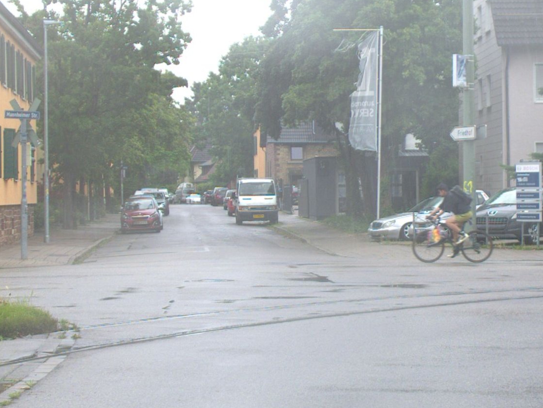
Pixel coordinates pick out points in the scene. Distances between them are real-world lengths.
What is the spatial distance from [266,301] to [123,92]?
45.9m

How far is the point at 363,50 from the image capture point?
5803 centimetres

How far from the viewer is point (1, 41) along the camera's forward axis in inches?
1748

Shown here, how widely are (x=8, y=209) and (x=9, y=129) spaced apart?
2274mm

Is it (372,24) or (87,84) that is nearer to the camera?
(372,24)

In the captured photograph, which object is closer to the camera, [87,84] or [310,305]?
[310,305]

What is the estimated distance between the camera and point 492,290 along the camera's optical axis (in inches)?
1002

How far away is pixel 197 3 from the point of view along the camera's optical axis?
225 feet

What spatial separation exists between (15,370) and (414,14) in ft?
148

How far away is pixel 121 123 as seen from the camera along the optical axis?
6626 cm

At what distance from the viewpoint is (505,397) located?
13084mm

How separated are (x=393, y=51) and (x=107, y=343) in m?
39.7

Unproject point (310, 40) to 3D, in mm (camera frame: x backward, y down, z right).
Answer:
(-63984, -6187, 1480)

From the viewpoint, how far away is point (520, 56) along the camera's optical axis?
203ft

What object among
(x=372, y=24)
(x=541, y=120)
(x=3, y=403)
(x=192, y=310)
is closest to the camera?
(x=3, y=403)

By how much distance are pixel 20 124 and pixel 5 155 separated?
250 inches

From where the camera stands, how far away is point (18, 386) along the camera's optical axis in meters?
13.1

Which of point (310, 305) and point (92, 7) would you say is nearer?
point (310, 305)

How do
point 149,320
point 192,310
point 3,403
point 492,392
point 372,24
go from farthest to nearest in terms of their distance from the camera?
point 372,24 > point 192,310 > point 149,320 > point 492,392 > point 3,403

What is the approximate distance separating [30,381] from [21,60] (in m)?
37.8

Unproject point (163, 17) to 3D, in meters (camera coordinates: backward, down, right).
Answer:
(-65.23, -7.18, -4.19)

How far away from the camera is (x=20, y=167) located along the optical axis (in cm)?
4930

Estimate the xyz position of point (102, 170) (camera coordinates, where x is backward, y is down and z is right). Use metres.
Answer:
(-73.33, -1.44, -7.39)
